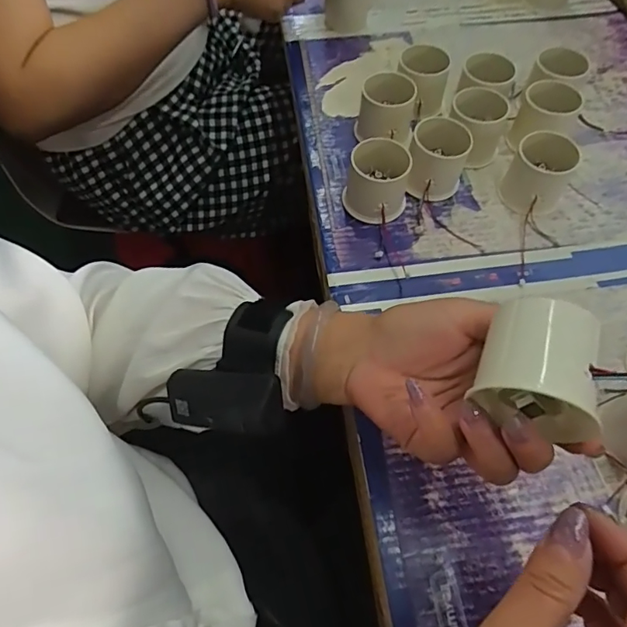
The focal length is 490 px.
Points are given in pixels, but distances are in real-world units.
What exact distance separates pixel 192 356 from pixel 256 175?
1.395ft

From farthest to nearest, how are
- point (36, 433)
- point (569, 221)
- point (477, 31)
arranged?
point (477, 31) → point (569, 221) → point (36, 433)

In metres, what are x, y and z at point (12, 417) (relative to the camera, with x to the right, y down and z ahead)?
(-0.124, 0.043, 0.202)

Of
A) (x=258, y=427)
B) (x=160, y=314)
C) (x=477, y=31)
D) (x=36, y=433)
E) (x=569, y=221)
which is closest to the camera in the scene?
(x=36, y=433)

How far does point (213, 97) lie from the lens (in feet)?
2.161

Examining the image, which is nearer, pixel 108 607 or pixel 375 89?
pixel 108 607

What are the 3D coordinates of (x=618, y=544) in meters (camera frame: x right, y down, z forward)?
(0.116, 0.088, 0.187)

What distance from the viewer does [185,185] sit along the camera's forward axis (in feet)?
2.105

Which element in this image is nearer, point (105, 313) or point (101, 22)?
point (105, 313)

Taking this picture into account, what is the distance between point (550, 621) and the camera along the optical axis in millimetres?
176

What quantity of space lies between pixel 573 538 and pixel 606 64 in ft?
1.855

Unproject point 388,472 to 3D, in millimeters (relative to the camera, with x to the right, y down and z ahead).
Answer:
(51, 108, 333)

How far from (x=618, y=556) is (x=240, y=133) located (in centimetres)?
61.1

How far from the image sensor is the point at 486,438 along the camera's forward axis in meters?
0.227

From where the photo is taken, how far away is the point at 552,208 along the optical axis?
0.442 m

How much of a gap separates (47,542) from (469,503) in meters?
0.248

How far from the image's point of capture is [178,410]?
29.1 cm

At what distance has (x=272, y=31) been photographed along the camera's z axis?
0.746m

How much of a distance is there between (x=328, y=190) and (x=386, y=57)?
21.5 cm

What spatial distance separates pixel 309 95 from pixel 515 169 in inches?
9.30

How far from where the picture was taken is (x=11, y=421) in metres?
0.202

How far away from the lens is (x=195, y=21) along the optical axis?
0.492 m

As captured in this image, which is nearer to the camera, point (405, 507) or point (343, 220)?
point (405, 507)
